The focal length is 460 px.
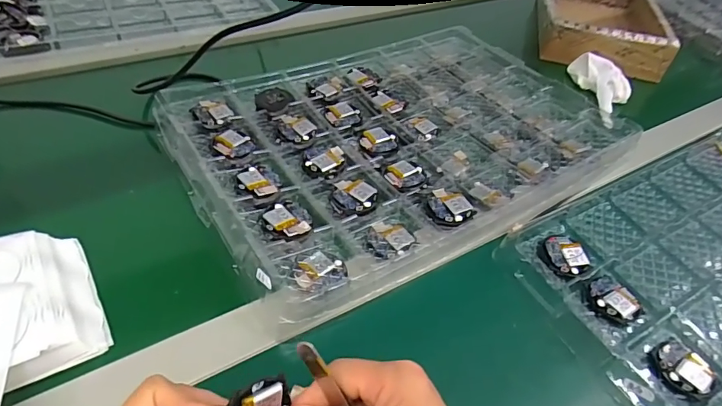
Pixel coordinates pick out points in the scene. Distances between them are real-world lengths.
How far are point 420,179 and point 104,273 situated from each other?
0.322 meters

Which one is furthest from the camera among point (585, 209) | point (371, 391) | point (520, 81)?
point (520, 81)

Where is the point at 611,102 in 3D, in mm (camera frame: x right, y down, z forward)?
(323, -129, 587)

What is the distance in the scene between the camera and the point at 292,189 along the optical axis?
419 mm

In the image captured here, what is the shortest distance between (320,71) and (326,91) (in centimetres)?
3.6

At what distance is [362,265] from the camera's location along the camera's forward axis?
37.4 cm

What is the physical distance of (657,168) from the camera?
49.6 centimetres

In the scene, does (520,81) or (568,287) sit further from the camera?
(520,81)

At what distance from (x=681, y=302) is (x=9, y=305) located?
50.4cm

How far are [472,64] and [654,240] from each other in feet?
1.057

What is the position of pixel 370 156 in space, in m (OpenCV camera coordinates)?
(0.010, -0.047, 0.467)

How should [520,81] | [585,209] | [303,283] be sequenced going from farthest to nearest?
1. [520,81]
2. [585,209]
3. [303,283]

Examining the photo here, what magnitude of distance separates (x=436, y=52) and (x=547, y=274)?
1.186 ft

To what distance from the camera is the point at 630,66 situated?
2.166ft

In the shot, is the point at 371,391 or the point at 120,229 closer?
the point at 371,391

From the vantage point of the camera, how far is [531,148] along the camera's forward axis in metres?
0.497

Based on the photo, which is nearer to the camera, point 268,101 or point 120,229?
point 120,229

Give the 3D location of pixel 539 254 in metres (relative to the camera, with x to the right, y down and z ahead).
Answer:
(0.157, 0.045, 0.401)

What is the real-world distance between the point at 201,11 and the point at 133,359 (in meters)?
0.525

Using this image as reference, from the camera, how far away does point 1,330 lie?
0.275m

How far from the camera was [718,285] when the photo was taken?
39.8 cm

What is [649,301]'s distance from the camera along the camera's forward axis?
38.7cm

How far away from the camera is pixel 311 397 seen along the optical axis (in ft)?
0.792
